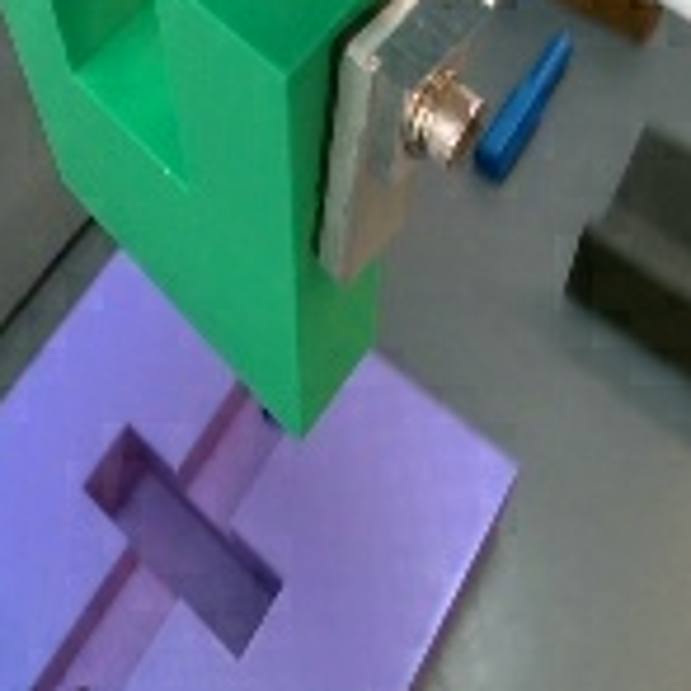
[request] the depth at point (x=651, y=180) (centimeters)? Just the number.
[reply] 46.6
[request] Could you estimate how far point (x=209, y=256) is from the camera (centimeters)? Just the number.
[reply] 17.1
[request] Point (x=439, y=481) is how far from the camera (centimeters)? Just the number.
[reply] 35.6
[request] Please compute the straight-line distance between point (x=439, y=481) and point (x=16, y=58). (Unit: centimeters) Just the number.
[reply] 32.8
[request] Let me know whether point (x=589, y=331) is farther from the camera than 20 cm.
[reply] yes
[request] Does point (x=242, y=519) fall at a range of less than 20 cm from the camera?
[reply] no
